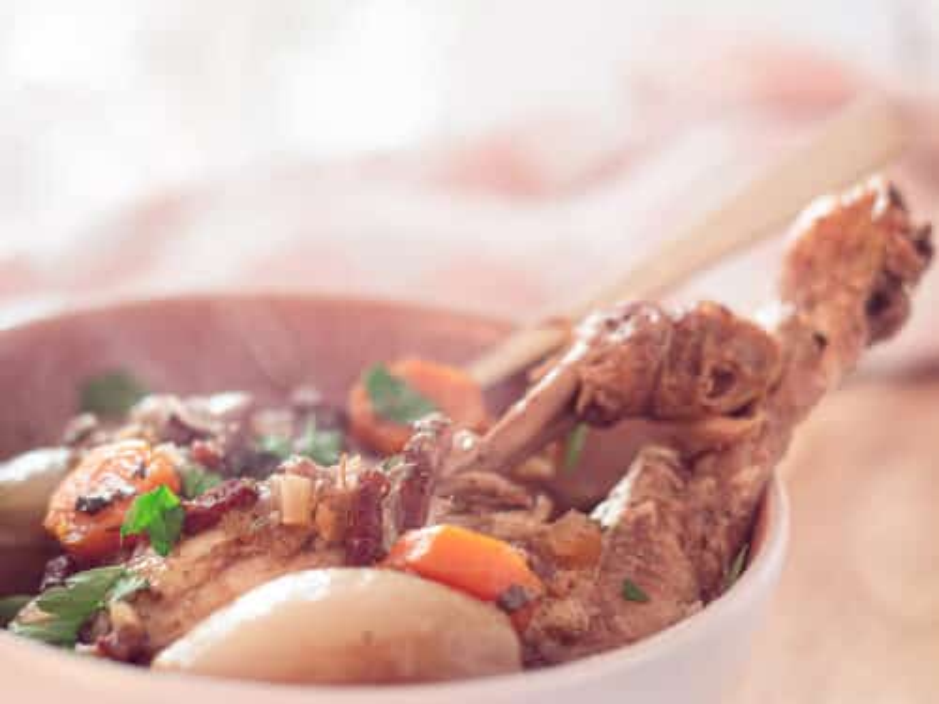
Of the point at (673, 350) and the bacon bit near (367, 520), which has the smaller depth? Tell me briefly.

The bacon bit near (367, 520), by the look of it.

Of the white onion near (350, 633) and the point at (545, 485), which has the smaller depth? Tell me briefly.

The white onion near (350, 633), by the look of it.

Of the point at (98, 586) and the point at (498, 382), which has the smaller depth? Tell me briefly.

The point at (98, 586), by the look of it.

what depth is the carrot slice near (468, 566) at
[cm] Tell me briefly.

Roughly 25.0 cm from the viewpoint.

